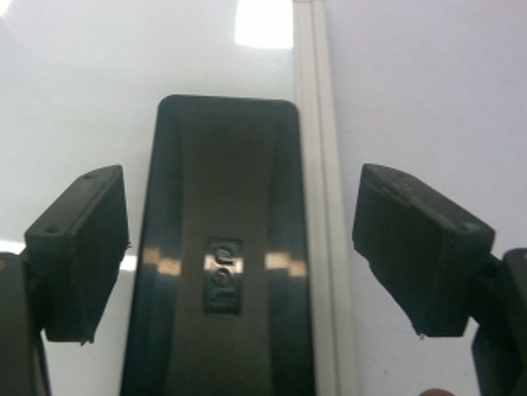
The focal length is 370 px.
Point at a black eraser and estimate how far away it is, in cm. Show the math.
Location: (224, 160)
Endpoints: (140, 245), (307, 245)
Span in the image = 307 − 140 = 167 px
Actual span ≈ 5.0 cm
Distance = focal length × actual span ÷ span in the image = 370 × 5.0 ÷ 167 = 11.1 cm
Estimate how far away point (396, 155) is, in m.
0.173
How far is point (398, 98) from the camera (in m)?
0.189
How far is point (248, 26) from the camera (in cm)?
19.8
